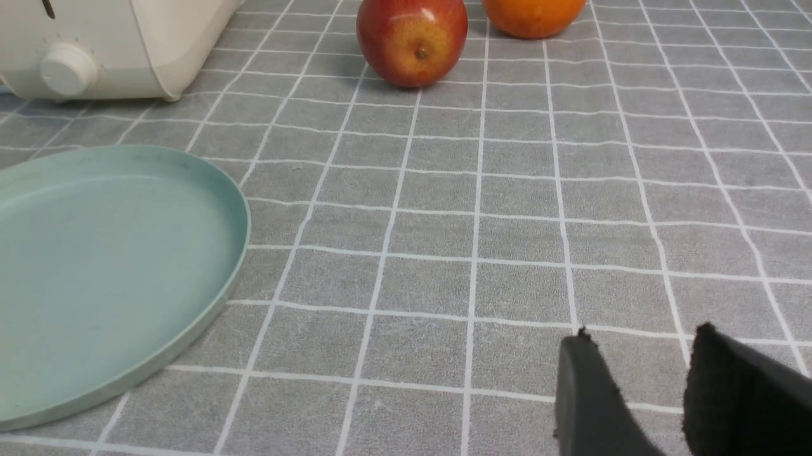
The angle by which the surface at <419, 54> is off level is 83°.
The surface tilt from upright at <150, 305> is 90°.
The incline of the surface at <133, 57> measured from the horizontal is 89°.
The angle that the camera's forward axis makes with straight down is 48°.
